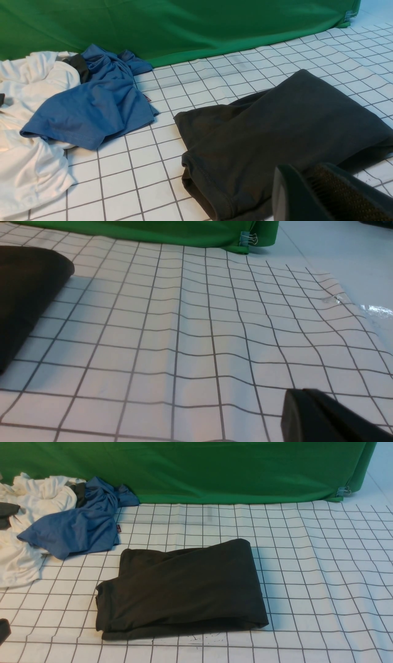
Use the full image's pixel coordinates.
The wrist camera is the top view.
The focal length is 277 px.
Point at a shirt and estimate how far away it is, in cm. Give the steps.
Position in the image: (276, 123)
Endpoints: (181, 180), (372, 112)
Span in the image = √((372 - 181)² + (180 - 112)²) = 203 px
True span ≈ 32.3 cm
Depth = focal length × true span / span in the image = 277 × 32.3 / 203 = 44.1 cm
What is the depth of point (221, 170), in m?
0.391
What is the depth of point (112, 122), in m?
0.485
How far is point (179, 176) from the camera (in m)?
0.421
